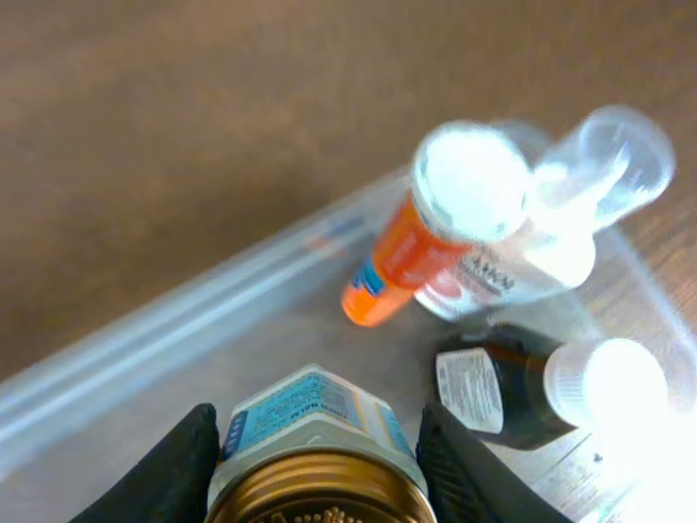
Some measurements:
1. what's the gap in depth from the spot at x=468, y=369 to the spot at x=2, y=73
The spot at x=2, y=73 is farther by 4.0 cm.
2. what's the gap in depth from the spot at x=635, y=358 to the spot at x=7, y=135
The spot at x=7, y=135 is farther by 9.2 cm.
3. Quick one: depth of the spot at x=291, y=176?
Somewhere near 27.5 cm.
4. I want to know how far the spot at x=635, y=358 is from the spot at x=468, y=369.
Somewhere around 7.5 cm.
